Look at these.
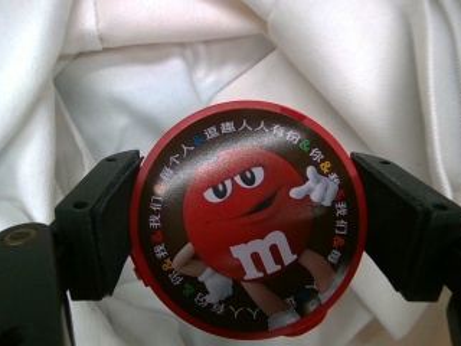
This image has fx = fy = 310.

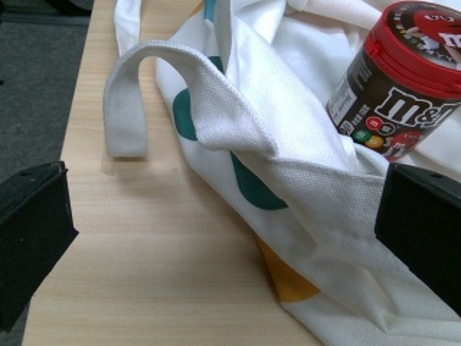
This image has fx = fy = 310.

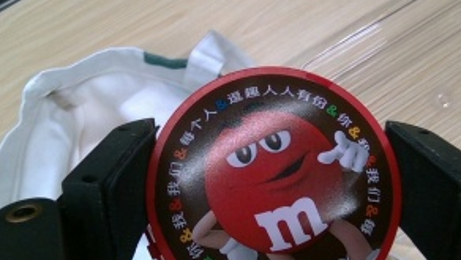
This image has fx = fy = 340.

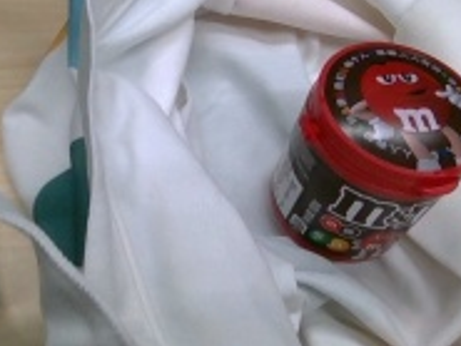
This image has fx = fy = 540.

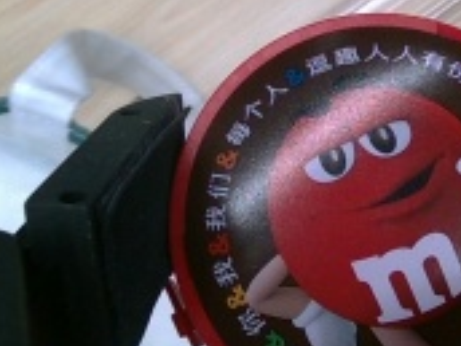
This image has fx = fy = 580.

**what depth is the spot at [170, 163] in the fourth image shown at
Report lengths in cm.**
I'd say 20.6 cm.

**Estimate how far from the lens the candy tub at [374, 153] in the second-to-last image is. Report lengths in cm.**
It's roughly 19.1 cm from the lens.

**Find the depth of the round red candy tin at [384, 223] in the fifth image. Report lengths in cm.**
About 7.4 cm from the camera.

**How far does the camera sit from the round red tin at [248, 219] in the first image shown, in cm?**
Estimated at 7.2 cm.

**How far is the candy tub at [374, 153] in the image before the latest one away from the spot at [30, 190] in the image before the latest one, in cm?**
The distance is about 15.3 cm.

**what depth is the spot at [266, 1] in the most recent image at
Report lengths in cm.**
Somewhere near 32.2 cm.

